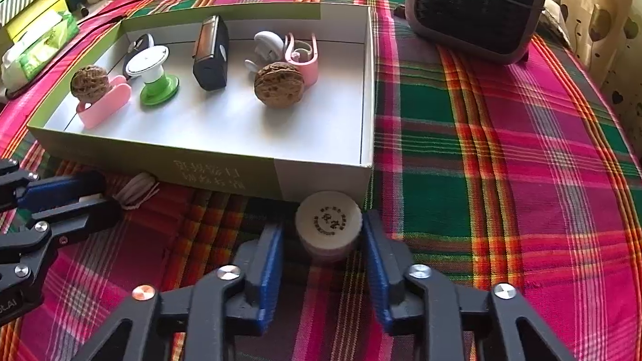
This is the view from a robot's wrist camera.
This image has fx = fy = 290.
Question: Seen from the wrist camera, is moving the small round white jar toward the shallow green-sided box seen at (211, 176) a move to the right or to the left?
Answer: left

Question: In terms of width, is the small round white jar larger than 4.9 cm?
Answer: No

